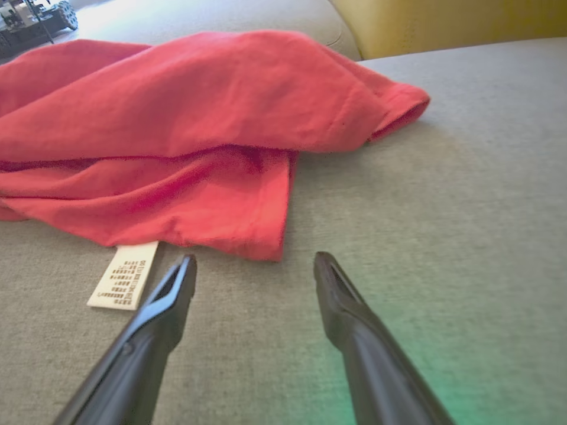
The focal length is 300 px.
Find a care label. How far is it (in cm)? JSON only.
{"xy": [124, 276], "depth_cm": 15.5}
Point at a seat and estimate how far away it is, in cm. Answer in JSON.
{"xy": [492, 207], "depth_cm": 15.6}
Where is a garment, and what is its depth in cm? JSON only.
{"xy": [167, 130], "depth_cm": 17.4}
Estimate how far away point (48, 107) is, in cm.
17.4
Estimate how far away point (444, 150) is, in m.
0.19
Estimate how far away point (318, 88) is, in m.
0.16
